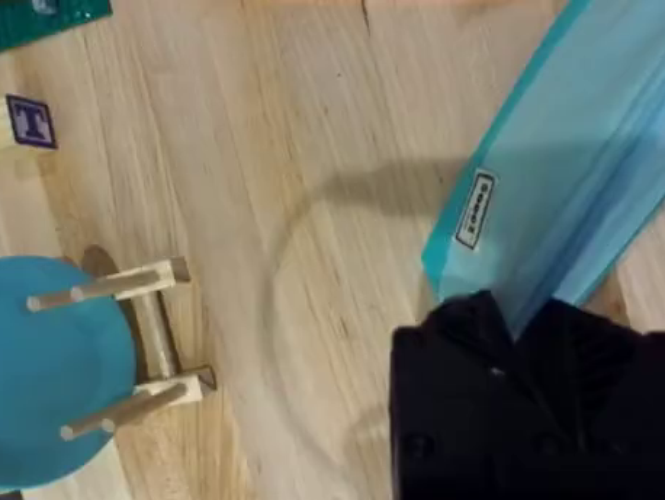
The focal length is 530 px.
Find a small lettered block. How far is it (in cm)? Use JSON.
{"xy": [10, 121], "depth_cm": 30.3}
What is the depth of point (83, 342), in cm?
29.2
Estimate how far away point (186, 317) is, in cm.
32.1
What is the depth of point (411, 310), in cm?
28.8
